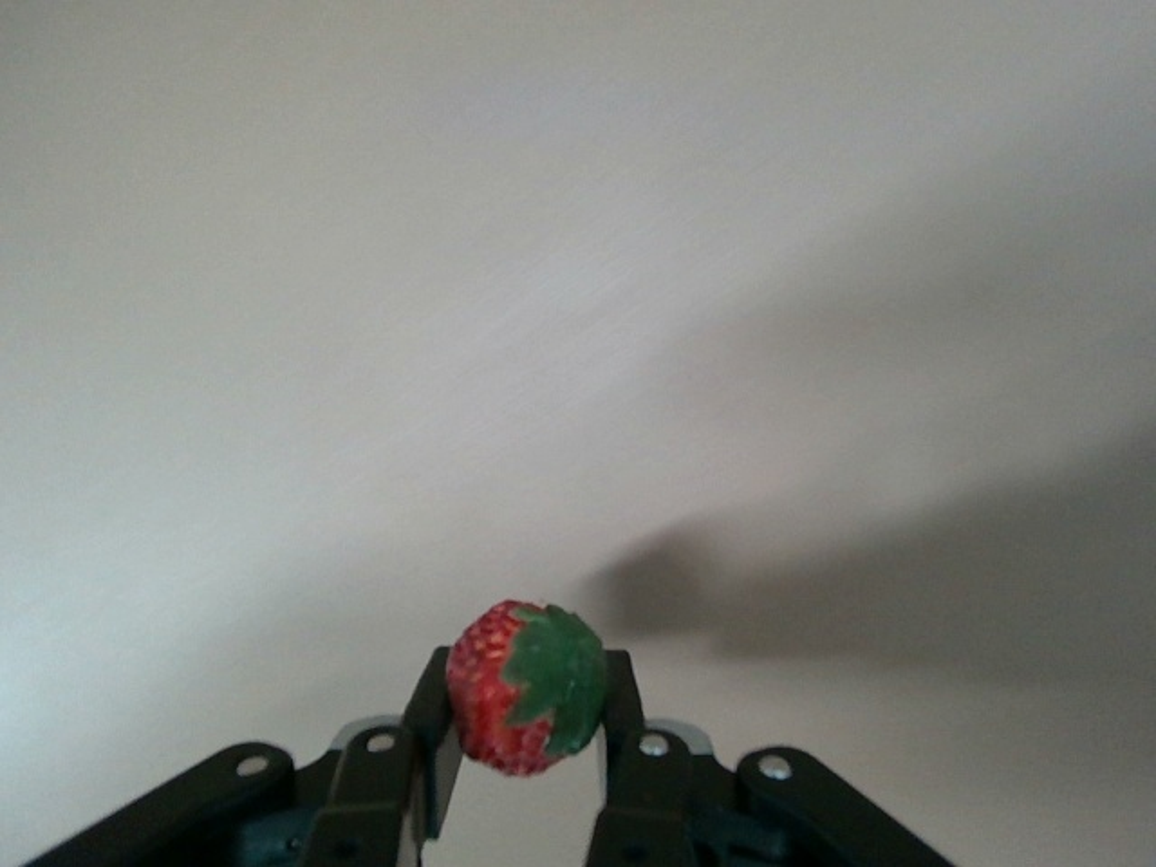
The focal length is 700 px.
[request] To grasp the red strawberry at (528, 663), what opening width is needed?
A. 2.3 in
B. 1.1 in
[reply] B
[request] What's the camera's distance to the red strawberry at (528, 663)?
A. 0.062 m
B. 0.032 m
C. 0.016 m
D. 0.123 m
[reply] D
